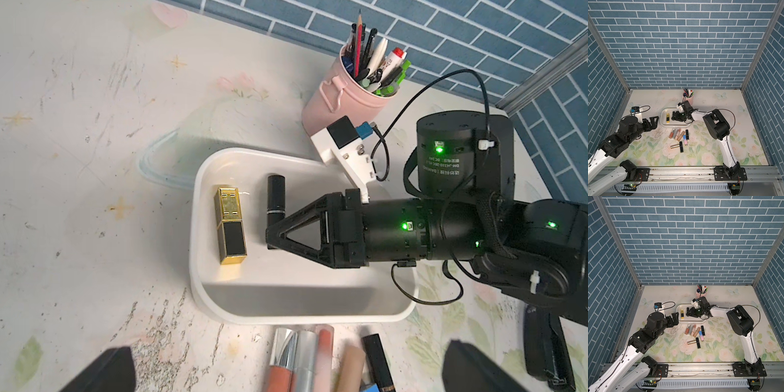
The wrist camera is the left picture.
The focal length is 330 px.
- Q: how far are the fingertips from the storage box at pixel column 297, row 286 (inches)?
- 11.3 inches.
